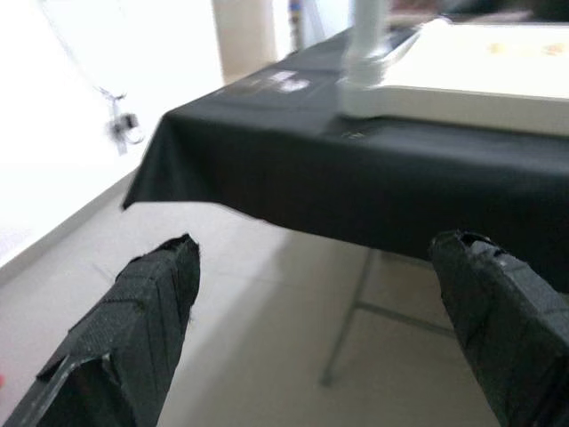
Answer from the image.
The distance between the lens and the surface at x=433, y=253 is 102 mm.
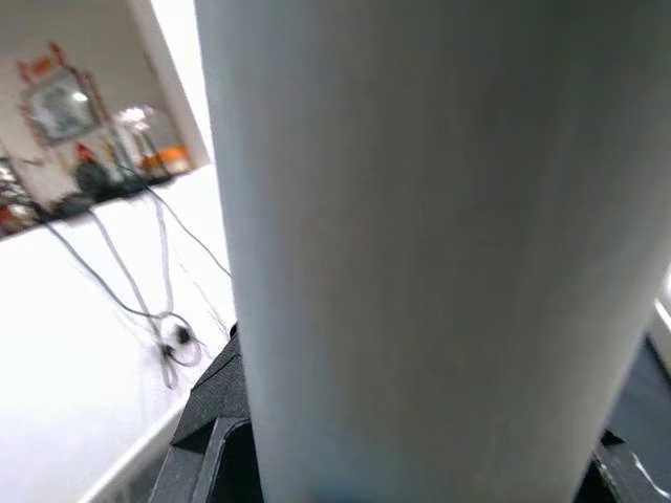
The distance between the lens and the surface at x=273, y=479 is 63 mm.
